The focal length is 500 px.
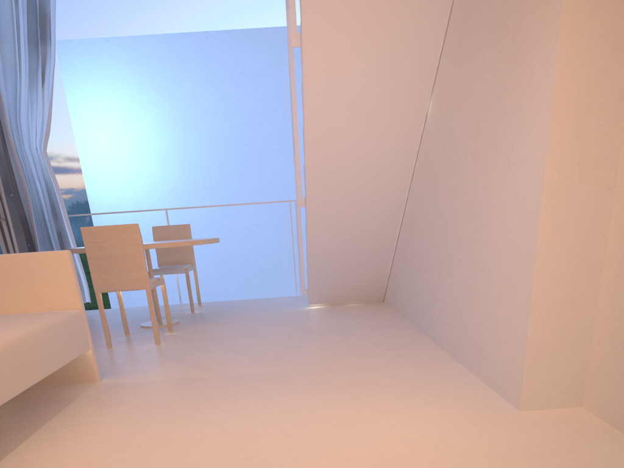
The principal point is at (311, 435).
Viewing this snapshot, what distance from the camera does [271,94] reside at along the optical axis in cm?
759

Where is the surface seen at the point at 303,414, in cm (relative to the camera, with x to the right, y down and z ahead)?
(-2, -5, 107)

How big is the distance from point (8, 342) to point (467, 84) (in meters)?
1.15

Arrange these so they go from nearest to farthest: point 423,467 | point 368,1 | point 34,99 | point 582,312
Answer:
point 423,467 → point 582,312 → point 368,1 → point 34,99

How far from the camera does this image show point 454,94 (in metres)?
1.25

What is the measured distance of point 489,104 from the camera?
1.04 m

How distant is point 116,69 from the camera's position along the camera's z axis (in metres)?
7.39

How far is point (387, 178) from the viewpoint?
171cm

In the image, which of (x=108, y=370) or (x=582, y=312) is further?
(x=108, y=370)

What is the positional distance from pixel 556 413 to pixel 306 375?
2.04 feet

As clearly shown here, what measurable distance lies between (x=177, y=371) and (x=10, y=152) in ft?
6.01

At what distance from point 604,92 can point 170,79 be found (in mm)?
8579

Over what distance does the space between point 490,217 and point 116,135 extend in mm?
8528

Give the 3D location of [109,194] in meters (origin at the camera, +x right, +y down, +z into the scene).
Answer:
(-3.23, -3.86, 8.02)

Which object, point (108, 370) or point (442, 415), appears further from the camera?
point (108, 370)

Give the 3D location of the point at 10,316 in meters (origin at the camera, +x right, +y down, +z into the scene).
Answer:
(-0.72, -0.28, 1.20)

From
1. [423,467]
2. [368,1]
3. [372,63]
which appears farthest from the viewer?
[372,63]

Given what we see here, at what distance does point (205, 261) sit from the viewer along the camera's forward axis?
847cm

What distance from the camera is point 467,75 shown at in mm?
1152

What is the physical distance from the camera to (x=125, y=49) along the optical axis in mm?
7303

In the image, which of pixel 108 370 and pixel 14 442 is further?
pixel 108 370

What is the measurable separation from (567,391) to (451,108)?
0.81m

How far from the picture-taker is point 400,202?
1817mm
